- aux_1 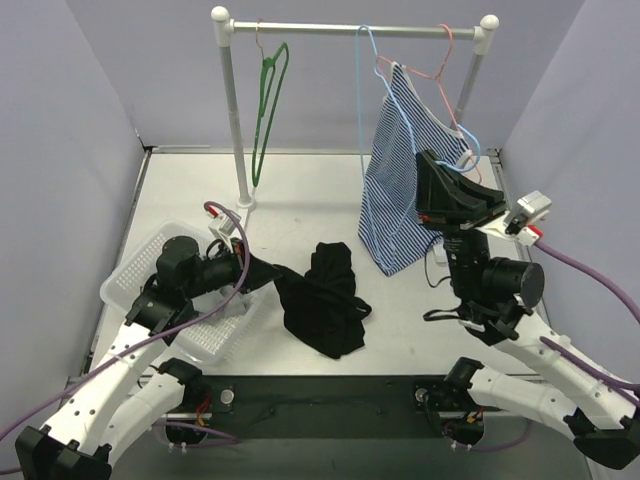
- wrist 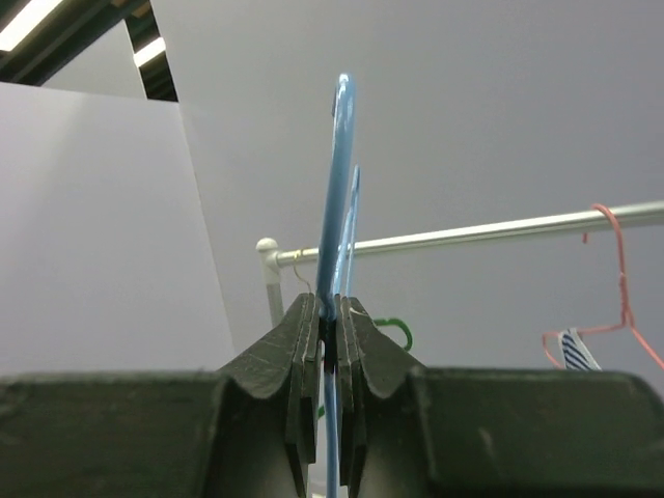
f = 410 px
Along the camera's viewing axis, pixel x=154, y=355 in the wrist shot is 84.7 cm out.
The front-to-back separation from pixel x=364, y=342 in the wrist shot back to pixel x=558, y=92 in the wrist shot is 44.7 cm.
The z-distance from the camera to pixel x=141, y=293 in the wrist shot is 84.3 cm.
